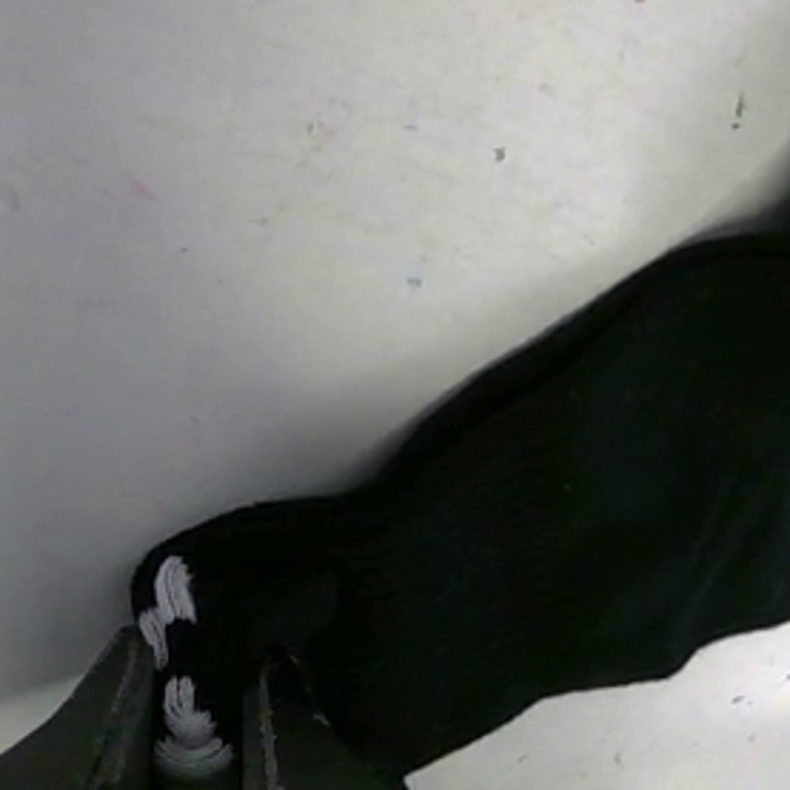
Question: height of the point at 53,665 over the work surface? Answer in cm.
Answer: 0.0

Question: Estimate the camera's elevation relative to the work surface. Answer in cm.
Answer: 10.4

